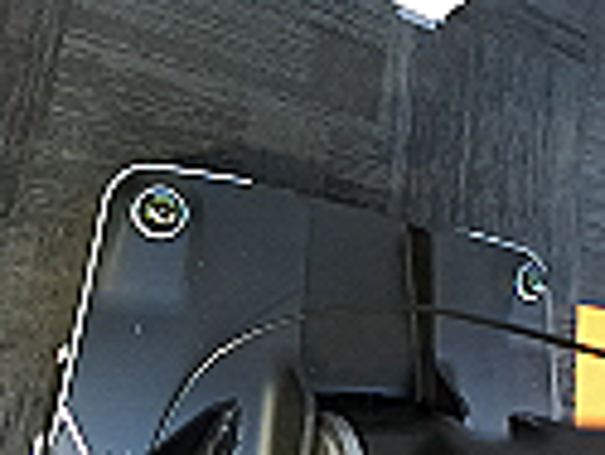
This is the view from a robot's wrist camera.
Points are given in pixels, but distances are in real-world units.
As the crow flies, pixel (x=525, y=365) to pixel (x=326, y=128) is 532 mm.
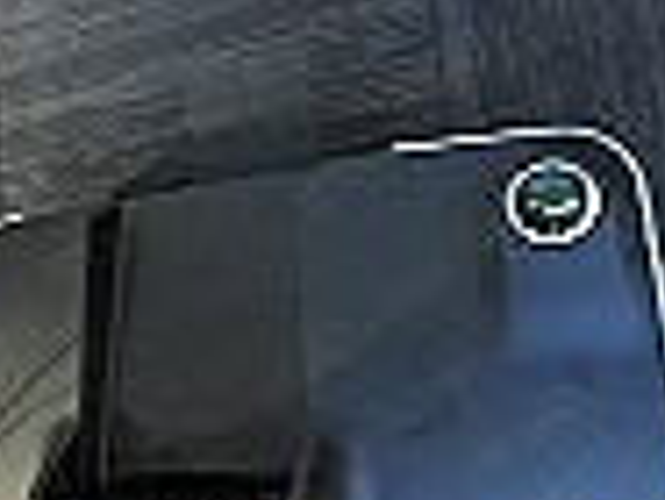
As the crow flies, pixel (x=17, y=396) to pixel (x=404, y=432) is 325 mm.
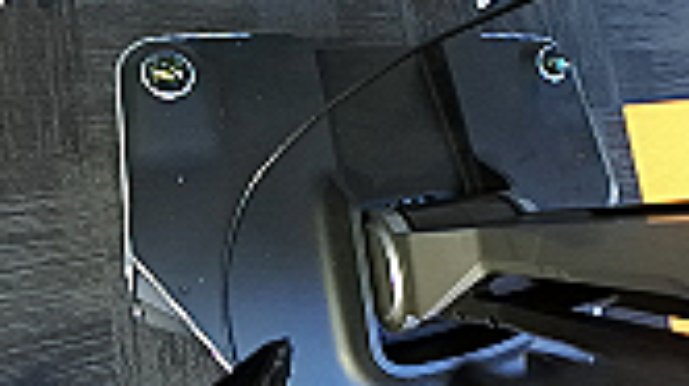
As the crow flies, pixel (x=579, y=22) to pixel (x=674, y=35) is 376 mm.
